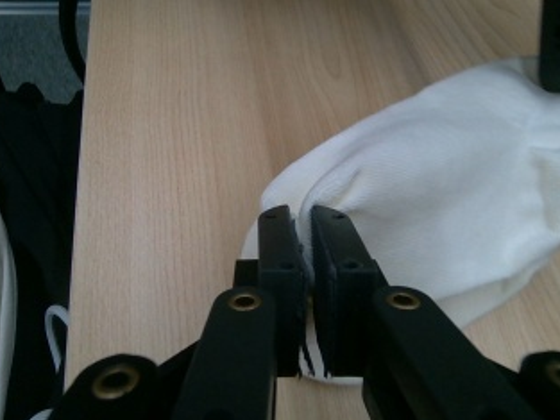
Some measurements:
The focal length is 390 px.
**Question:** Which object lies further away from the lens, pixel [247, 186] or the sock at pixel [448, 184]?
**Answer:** Pixel [247, 186].

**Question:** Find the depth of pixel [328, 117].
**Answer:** Approx. 0.194 meters.

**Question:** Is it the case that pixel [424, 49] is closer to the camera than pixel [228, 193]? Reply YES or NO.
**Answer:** NO.

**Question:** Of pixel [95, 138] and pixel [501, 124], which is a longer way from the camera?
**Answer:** Pixel [95, 138].

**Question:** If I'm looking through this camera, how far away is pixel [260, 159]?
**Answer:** Approx. 0.177 meters.

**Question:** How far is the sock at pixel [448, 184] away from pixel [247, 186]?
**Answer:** Approx. 0.084 meters.

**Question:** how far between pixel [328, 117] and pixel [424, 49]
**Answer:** Approx. 0.083 meters.

